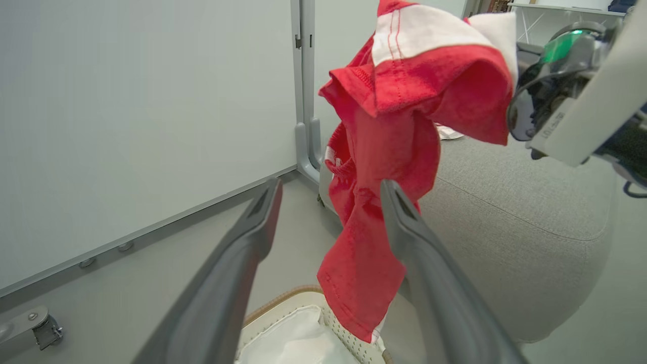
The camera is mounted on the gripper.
camera to the grey seat at (530, 213) longer than camera to the basket at (282, 302)?
Answer: No
Let me know whether the spot at pixel (221, 44) is farther from the camera than 35cm.
Answer: Yes
Distance from camera: which is greater, the spot at pixel (278, 291) or the spot at pixel (216, 311)?
Answer: The spot at pixel (278, 291)
Figure out the depth difference between the spot at pixel (91, 193) and the closer spot at pixel (388, 182)
Answer: Roughly 43.3cm
From where this photo was taken, how far away is the spot at pixel (146, 211)?
Answer: Roughly 64.9cm
The spot at pixel (518, 155) is how far from the camera?
Answer: Roughly 45.3cm
